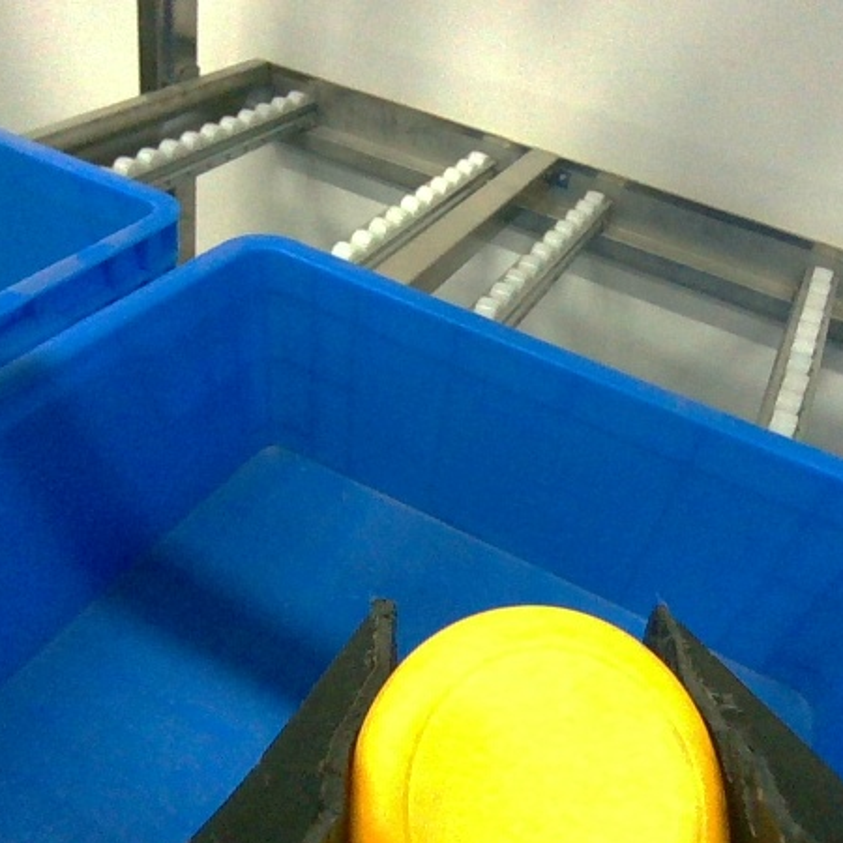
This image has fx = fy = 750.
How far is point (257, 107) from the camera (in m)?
1.00
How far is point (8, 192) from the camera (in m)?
0.50
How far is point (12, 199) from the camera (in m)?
0.51
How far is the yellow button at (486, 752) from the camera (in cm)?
7.3
